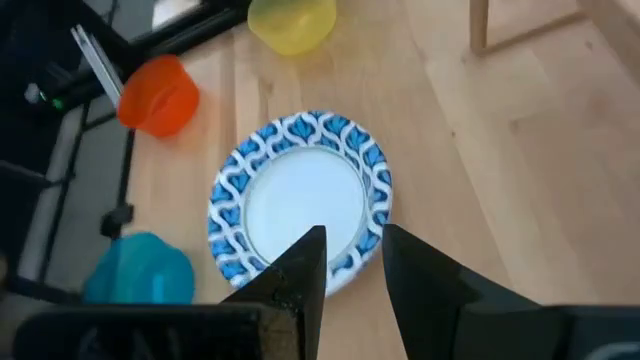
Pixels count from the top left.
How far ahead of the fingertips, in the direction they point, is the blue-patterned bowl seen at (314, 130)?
22.9 cm.
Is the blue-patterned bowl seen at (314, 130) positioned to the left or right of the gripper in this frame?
Left.
